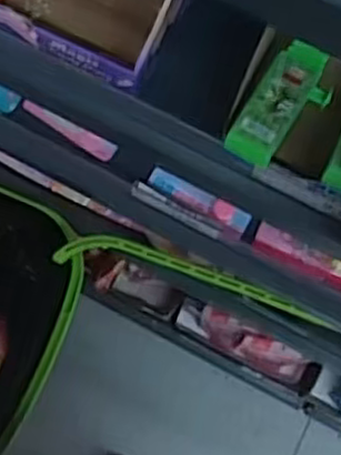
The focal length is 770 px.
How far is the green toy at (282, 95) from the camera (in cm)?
53.2
